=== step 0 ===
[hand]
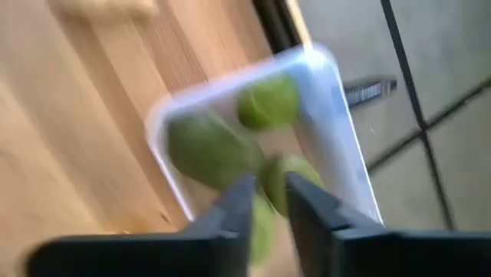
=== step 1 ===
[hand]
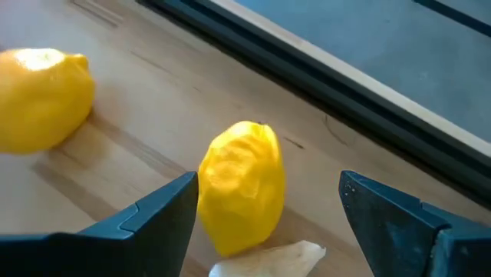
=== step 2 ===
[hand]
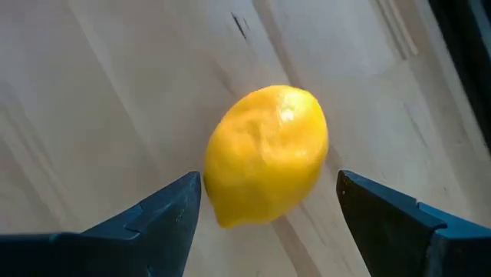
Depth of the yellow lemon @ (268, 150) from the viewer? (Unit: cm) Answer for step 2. 9.8 centimeters
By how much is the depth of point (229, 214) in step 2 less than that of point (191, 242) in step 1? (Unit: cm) 4.3 centimeters
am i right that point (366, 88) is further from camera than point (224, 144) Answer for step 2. yes
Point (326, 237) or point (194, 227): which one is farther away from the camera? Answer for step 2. point (326, 237)
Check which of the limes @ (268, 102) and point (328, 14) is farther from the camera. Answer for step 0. point (328, 14)
